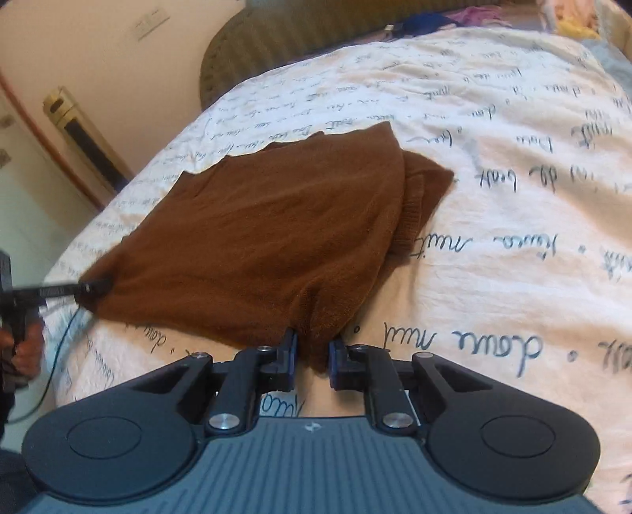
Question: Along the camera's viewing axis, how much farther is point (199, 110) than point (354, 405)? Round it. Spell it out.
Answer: Ninety-five centimetres

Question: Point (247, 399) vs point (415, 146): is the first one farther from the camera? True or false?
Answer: False

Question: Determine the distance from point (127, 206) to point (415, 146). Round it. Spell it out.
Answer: Fifty-seven centimetres

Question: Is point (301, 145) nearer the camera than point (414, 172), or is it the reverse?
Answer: Point (414, 172)

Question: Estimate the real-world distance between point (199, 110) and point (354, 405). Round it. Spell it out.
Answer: One hundred thirty-one centimetres

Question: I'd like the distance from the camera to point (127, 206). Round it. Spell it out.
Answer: Fifty-four centimetres

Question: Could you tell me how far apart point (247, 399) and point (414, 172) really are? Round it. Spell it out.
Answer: Twenty-one centimetres

